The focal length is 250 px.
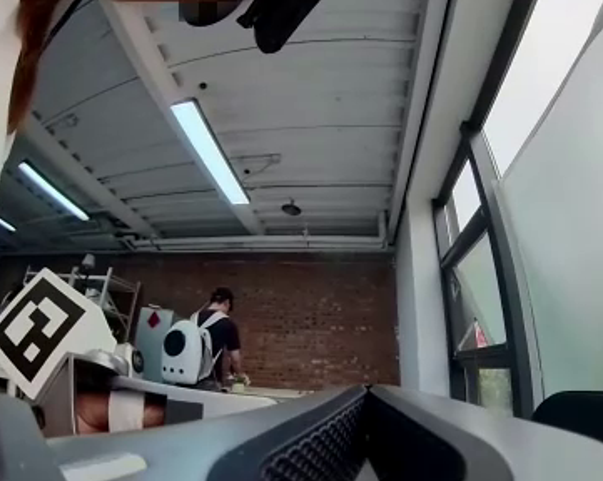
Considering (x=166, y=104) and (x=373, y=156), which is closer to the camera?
(x=166, y=104)

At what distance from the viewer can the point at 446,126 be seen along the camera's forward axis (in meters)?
1.435

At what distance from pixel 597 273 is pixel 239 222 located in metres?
3.512

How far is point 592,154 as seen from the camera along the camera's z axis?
46.1cm

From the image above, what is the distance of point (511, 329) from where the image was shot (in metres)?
0.780

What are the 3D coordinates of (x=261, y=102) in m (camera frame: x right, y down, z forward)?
(-0.333, -1.024, 1.866)

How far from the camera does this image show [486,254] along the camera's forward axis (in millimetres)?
1311

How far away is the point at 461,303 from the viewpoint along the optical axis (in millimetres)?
1611

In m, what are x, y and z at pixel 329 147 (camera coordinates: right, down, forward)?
(0.222, -0.806, 2.171)

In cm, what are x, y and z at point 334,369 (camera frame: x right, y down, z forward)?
(31.9, 143.9, 261.2)

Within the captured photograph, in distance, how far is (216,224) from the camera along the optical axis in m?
3.618

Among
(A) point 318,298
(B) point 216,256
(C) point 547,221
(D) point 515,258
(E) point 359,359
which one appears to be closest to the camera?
(C) point 547,221

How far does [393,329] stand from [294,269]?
1.422m

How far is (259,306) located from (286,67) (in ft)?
8.254

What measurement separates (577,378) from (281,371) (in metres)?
2.764

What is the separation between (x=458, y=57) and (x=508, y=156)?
0.601 m

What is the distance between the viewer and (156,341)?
262.5 cm

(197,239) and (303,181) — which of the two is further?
(197,239)

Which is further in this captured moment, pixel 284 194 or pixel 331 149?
pixel 284 194

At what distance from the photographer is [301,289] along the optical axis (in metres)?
3.115

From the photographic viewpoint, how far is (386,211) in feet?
9.388

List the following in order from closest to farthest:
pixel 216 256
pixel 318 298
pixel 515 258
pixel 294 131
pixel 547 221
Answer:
pixel 547 221
pixel 515 258
pixel 294 131
pixel 318 298
pixel 216 256

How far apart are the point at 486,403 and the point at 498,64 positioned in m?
2.112
